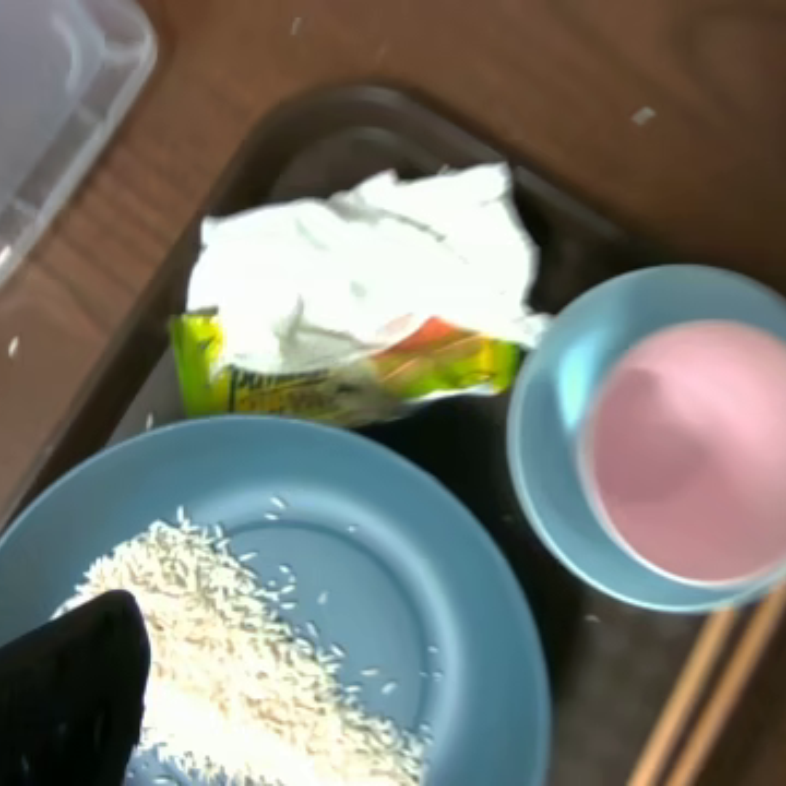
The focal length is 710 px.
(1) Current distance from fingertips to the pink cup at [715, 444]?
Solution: 14.2 centimetres
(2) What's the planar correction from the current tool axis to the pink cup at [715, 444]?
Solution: right 7.0 centimetres, then down 3.4 centimetres
